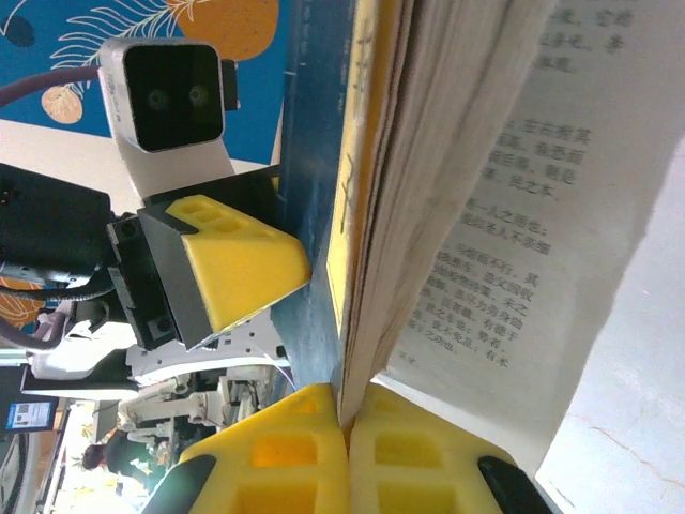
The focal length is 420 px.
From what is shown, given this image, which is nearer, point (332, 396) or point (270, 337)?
point (332, 396)

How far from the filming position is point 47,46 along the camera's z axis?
1.787 feet

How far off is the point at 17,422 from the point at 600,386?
0.95 metres

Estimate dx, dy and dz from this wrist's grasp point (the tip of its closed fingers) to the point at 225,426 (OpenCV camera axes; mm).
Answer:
(-374, 516, 1262)

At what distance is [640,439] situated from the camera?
27.1 centimetres

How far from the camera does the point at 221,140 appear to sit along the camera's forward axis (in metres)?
0.20

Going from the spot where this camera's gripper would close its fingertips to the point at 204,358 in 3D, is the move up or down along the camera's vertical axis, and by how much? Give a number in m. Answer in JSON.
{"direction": "down", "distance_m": 0.080}

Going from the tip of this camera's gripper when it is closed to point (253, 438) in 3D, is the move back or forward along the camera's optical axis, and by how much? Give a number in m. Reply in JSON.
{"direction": "back", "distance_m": 0.025}

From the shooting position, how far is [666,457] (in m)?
0.26

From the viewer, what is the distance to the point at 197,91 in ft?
0.60

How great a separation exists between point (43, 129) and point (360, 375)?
69.0 cm

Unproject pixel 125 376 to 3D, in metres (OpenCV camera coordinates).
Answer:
(-0.241, 0.134, 0.469)

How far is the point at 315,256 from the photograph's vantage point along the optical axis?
132 mm

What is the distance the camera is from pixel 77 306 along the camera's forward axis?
0.992ft

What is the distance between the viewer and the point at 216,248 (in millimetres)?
133

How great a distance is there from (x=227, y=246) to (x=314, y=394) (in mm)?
65

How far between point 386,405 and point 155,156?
0.518 feet

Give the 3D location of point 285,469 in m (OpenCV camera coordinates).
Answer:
(-0.008, 0.031, 0.061)

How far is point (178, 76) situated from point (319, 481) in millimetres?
172

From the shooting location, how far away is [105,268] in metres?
0.24

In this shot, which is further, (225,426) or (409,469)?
(225,426)

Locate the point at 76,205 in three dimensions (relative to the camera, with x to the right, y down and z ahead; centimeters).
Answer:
(-14.0, -2.8, 22.1)

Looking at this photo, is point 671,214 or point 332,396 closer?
point 332,396

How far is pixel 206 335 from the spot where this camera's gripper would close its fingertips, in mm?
73

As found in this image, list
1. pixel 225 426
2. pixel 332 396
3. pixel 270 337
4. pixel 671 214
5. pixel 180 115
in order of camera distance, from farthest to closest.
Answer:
pixel 225 426 → pixel 270 337 → pixel 671 214 → pixel 180 115 → pixel 332 396

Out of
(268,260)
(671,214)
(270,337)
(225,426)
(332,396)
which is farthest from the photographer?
(225,426)
